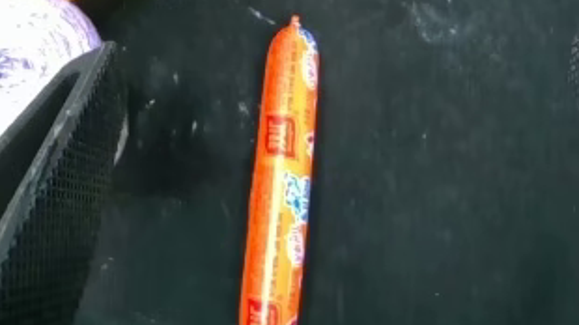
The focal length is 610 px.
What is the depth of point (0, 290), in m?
0.07
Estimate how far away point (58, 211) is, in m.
0.09
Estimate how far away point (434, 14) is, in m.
0.38
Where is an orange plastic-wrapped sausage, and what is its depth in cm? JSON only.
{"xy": [269, 294], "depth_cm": 28.3}
